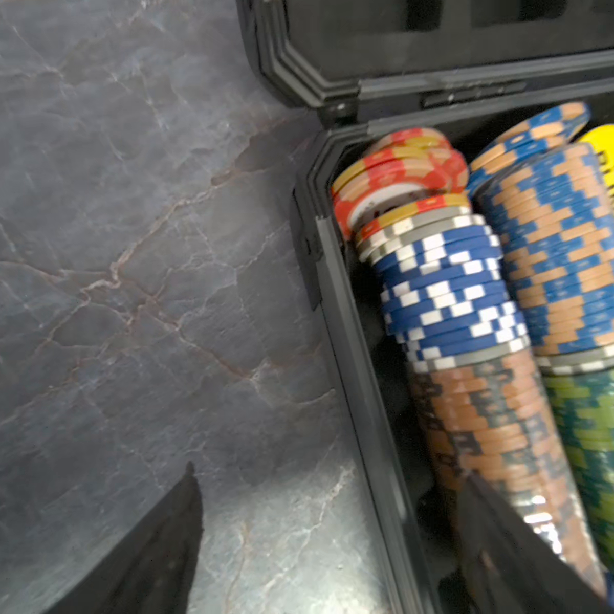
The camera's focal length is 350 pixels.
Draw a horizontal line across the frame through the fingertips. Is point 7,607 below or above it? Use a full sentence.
In the frame, point 7,607 is below the fingertips.

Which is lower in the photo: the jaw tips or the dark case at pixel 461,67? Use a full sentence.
The jaw tips are lower in the photo.

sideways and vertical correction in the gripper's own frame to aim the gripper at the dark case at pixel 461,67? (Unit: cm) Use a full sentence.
Aligning the claw with the dark case at pixel 461,67 in the end effector's frame takes 4.8 cm to the right and 10.2 cm up.

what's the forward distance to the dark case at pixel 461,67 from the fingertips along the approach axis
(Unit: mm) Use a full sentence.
Measured along the approach axis, the fingertips are short of the dark case at pixel 461,67 by 79 mm.

